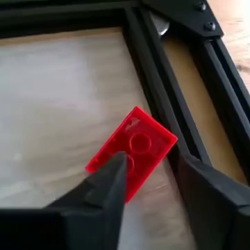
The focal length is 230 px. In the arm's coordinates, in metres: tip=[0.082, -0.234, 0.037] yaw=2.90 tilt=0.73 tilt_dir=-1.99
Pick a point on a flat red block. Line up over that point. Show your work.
Flat red block: pixel (132, 150)
Where the gripper would land: (144, 169)
Error right in the picture ≈ -0.007 m
Error up in the picture ≈ 0.011 m
Picture right, in the arm's axes = (cos(yaw), sin(yaw)) = (cos(2.90), sin(2.90)) = (-0.971, 0.239)
Picture up, in the arm's axes = (-sin(yaw), cos(yaw)) = (-0.239, -0.971)
Move = error right × picture right + error up × picture up = -0.007 × (-0.971, 0.239) + 0.011 × (-0.239, -0.971) = (0.004, -0.012) m
Target = tip + move = (0.082, -0.234) + (0.004, -0.012) = (0.086, -0.246) m
Length of the move = √(0.004² + (-0.012)²) = 0.013 m
Lined up before the move (within 0.02 m)? 0.013 < 0.02, so yes
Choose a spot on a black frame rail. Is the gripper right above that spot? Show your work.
Black frame rail: pixel (168, 89)
Where the gripper would land: (144, 169)
Error right in the picture ≈ 0.024 m
Error up in the picture ≈ 0.065 m
Picture right, in the arm's axes = (cos(yaw), sin(yaw)) = (cos(2.90), sin(2.90)) = (-0.971, 0.239)
Picture up, in the arm's axes = (-sin(yaw), cos(yaw)) = (-0.239, -0.971)
Move = error right × picture right + error up × picture up = 0.024 × (-0.971, 0.239) + 0.065 × (-0.239, -0.971) = (-0.039, -0.057) m
Target = tip + move = (0.082, -0.234) + (-0.039, -0.057) = (0.043, -0.291) m
Length of the move = √((-0.039)² + (-0.057)²) = 0.069 m
Lined up (within 0.02 m)? 0.069 ≥ 0.02, so no
